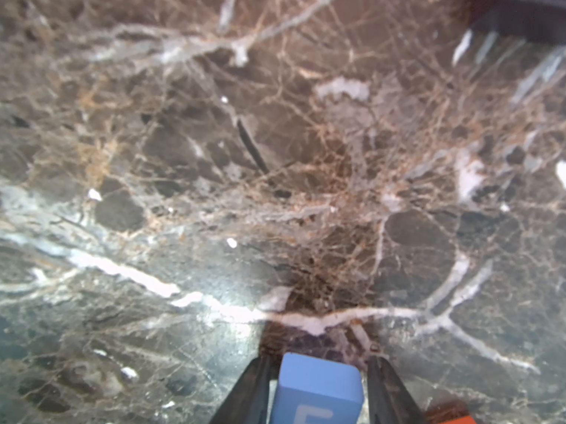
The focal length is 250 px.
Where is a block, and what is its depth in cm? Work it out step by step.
Location: (319, 390)
Endpoints: (274, 398), (358, 415)
Apparent size = sqrt((358 - 274)**2 + (415 - 398)**2) = 86 px
Real size ~ 2.8 cm
Distance from the camera = focal length * real size / apparent size = 250 * 2.8 / 86 = 8.1 cm
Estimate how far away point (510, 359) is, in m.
0.096
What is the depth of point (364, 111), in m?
0.077
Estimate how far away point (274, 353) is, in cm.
9.6
